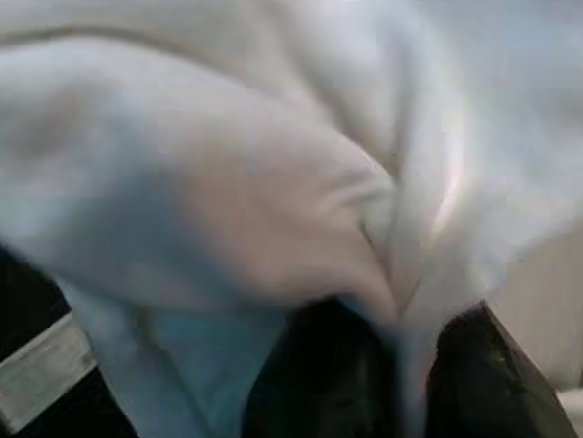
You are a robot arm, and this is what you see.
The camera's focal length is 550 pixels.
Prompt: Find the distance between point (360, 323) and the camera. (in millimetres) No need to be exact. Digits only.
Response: 67

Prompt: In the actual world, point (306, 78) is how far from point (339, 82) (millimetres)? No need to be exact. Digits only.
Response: 4

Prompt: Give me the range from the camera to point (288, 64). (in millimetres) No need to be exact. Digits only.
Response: 75

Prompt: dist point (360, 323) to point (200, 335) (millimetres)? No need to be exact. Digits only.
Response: 32

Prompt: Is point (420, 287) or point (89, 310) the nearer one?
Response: point (420, 287)

